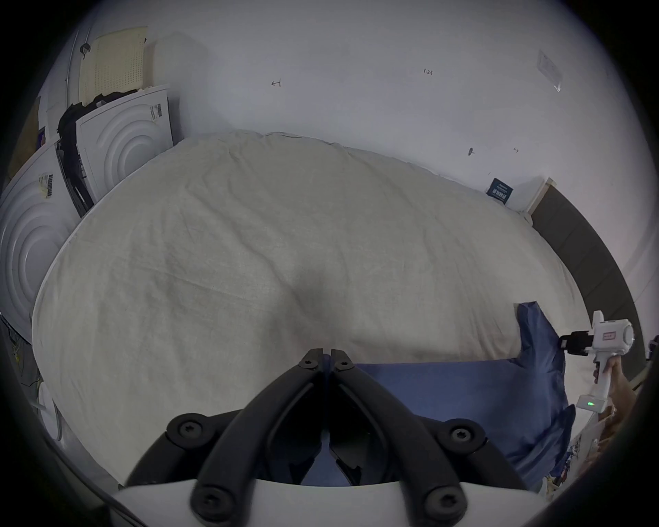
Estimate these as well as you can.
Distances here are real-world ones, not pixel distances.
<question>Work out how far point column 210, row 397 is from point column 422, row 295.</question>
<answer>31.6 centimeters</answer>
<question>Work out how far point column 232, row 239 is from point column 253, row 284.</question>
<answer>9.6 centimeters</answer>
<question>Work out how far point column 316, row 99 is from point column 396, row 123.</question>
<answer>37.1 centimeters</answer>
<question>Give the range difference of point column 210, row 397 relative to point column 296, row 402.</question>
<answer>8.9 centimeters</answer>
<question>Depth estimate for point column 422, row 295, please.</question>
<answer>28.2 centimeters</answer>
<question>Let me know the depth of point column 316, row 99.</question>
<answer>66.4 centimeters</answer>
